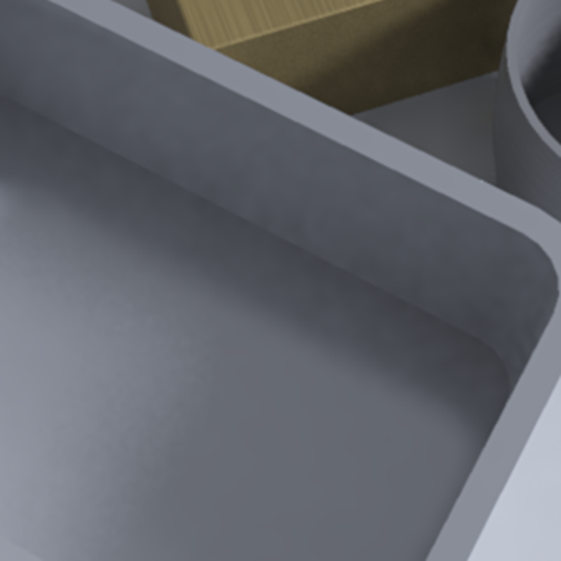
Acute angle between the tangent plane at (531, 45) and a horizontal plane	84 deg
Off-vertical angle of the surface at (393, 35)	0 deg
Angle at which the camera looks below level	67 deg
